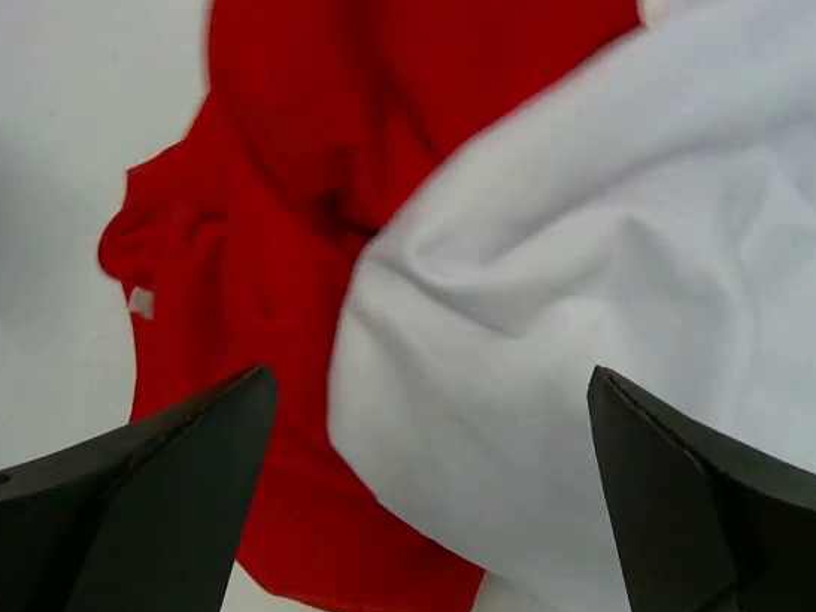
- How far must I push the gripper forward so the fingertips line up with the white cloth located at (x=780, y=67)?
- 6.3 in
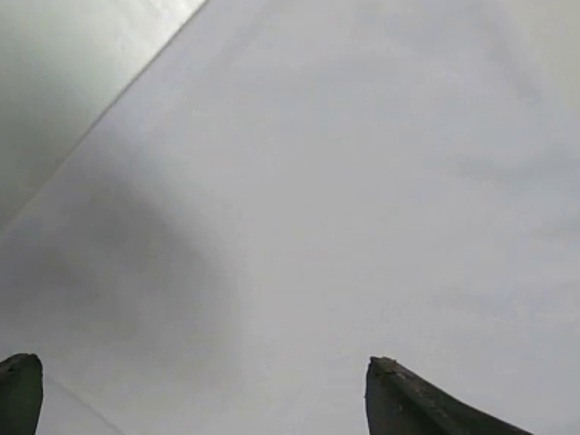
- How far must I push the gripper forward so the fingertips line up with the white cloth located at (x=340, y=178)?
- 4.7 in
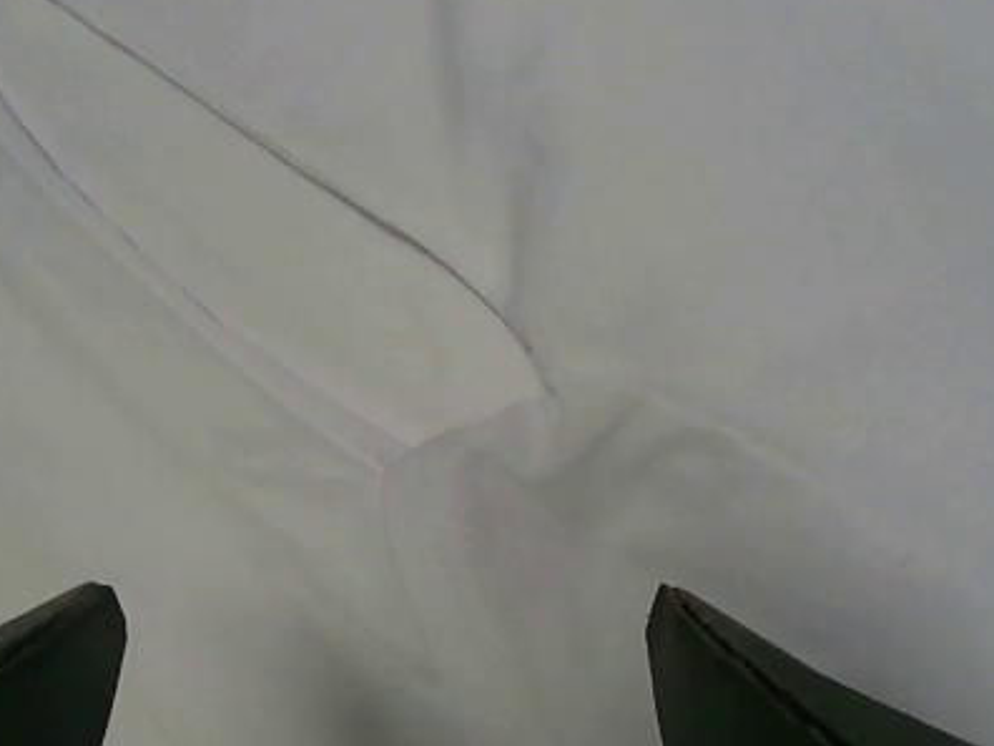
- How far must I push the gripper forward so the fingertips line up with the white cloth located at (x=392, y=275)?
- 4.0 in
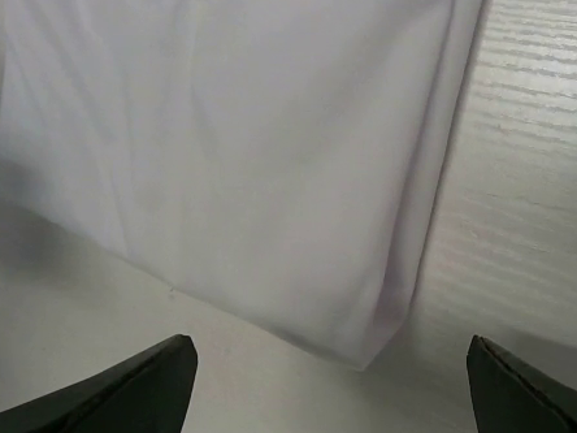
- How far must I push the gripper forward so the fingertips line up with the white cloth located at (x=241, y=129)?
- 3.9 in
